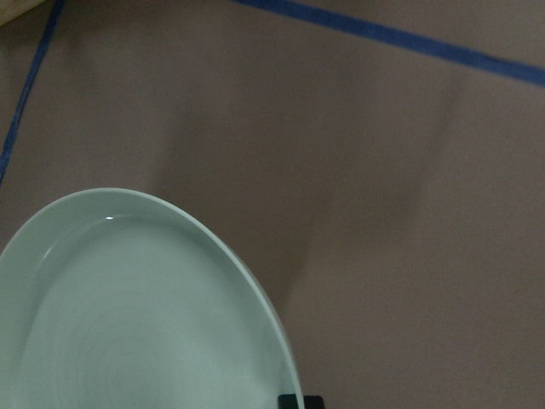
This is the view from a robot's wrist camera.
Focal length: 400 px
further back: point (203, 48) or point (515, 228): Point (203, 48).
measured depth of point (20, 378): 22.8 cm.
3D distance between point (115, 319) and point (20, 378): 8.0 cm.
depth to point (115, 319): 20.5 cm.
